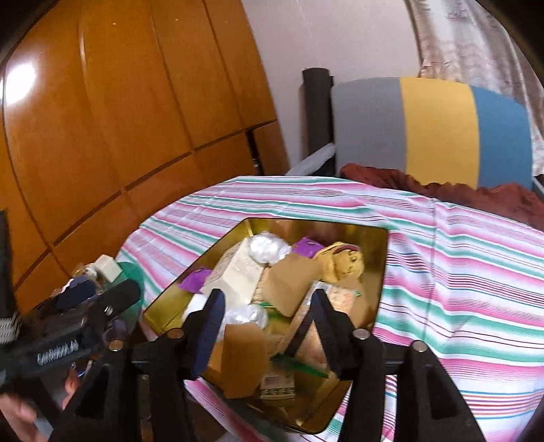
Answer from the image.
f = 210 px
Q1. Estimate the camera's range to the point at (x=240, y=143).
A1. approx. 1123 millimeters

Q2. Looking at this photo, what's the depth of the point at (x=351, y=198)?
A2. approx. 447 millimeters

Q3. What's the depth of the point at (x=441, y=211) in this frame?
A3. approx. 330 millimeters

